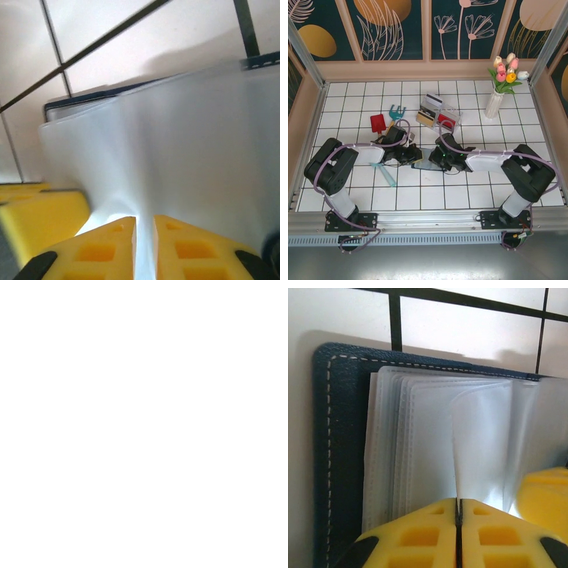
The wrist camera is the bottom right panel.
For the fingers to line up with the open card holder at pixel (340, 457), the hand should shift 3.4 centimeters to the left.
